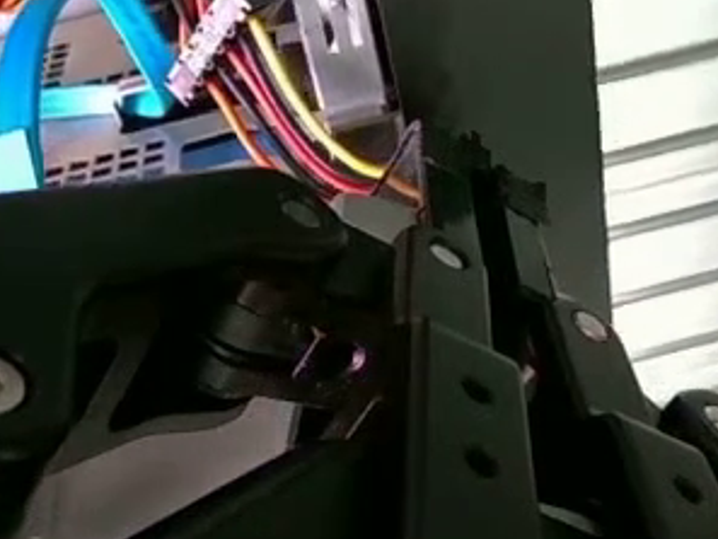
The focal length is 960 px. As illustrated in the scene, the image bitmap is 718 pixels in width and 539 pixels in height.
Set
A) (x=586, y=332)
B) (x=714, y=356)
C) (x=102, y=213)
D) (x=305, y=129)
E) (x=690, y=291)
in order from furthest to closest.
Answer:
(x=714, y=356) > (x=690, y=291) > (x=305, y=129) > (x=586, y=332) > (x=102, y=213)

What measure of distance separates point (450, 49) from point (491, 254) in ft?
0.131

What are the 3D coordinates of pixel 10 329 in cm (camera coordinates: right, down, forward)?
(-2.7, 0.5, 7.6)

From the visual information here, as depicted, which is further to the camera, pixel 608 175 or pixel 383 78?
pixel 608 175

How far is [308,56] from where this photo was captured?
16.6cm

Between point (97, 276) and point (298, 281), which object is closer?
point (97, 276)

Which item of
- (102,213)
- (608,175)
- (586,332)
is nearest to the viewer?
(102,213)

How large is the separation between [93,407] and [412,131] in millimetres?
83

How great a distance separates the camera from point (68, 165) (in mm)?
245

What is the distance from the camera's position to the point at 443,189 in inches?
5.64

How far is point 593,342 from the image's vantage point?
0.126 m

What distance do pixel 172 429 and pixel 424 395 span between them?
35 mm

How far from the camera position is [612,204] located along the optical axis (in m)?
0.414

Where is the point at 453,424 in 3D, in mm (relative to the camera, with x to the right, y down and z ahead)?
(9, 14, 86)

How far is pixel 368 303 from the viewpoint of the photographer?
0.115 meters

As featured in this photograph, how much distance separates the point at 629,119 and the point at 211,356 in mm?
315

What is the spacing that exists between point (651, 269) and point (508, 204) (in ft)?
1.005

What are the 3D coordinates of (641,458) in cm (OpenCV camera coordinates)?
(2.9, 1.9, 9.6)

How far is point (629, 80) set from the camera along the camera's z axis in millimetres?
375

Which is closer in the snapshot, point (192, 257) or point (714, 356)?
point (192, 257)

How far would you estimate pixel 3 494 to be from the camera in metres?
0.070

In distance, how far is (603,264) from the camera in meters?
0.197

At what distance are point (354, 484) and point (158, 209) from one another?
0.116ft
